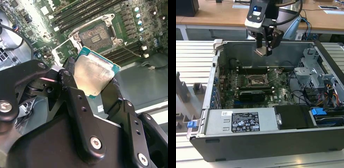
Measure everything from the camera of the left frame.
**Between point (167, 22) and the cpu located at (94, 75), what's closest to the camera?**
cpu located at (94, 75)

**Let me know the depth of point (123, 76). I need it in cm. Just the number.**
31.6

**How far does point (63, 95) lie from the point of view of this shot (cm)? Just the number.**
9.2

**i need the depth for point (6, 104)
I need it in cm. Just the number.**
6.1

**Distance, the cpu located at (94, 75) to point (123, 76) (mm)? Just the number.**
190

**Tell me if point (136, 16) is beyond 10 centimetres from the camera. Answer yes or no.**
Yes.

